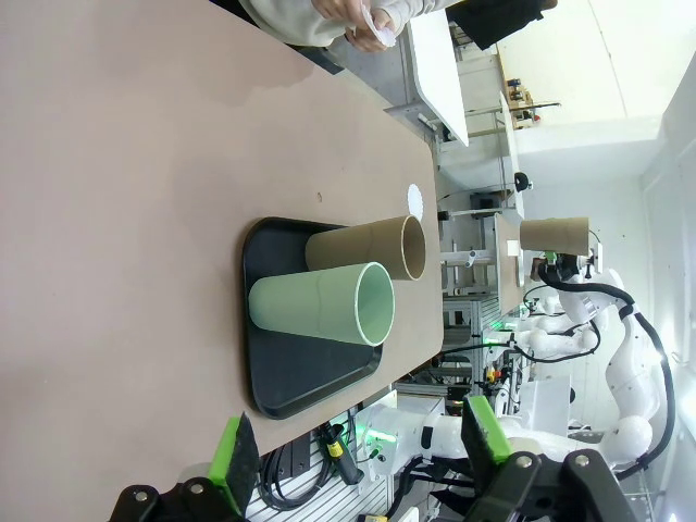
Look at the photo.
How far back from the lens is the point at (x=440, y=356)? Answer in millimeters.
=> 2661
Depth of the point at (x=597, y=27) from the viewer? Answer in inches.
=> 136.3
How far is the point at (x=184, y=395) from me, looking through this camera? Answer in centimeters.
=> 37.6
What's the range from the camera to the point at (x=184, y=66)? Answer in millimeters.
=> 387
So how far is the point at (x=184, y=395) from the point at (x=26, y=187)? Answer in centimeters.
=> 25.9
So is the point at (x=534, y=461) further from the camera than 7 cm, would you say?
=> Yes.
